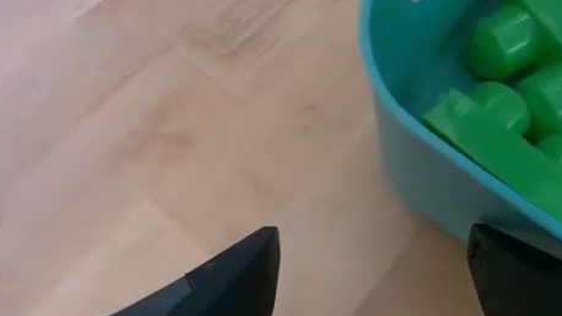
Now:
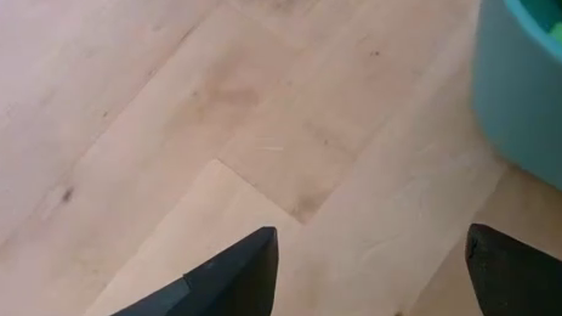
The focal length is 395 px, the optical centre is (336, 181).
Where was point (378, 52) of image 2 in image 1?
[311, 107]
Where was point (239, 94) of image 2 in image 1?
[177, 136]
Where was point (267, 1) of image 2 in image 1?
[213, 51]
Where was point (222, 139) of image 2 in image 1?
[156, 179]
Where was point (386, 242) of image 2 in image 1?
[305, 287]
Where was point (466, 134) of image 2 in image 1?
[386, 188]
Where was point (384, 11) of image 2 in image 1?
[320, 69]
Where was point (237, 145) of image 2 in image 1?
[169, 185]
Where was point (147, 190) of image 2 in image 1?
[74, 225]
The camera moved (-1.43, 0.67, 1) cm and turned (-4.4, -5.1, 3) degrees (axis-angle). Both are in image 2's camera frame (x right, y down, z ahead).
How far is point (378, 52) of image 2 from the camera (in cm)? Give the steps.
Same point in image 1: (311, 107)
Lens distortion: small
Without the rotation = (311, 107) rotated by (4.4, 5.1, -3) degrees = (341, 76)
Parallax in x = 341 - 378 = -37 px
Pixels from centre = 341 - 336 = 5 px
Depth = (focal length * move right - pixels from centre * move ahead) / parallax = (395 * (-1.43) - 5 * 1) / (-37) = (-564.85 - 5) / (-37) = -569.85 / (-37) = 15.4 cm
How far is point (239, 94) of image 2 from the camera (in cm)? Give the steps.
Same point in image 1: (177, 136)
Lens distortion: small
Without the rotation = (177, 136) rotated by (4.4, 5.1, -3) degrees = (212, 114)
Parallax in x = 212 - 239 = -27 px
Pixels from centre = 212 - 336 = -124 px
Depth = (focal length * move right - pixels from centre * move ahead) / parallax = (395 * (-1.43) - (-124) * 1) / (-27) = (-564.85 - (-124)) / (-27) = -440.85 / (-27) = 16.3 cm
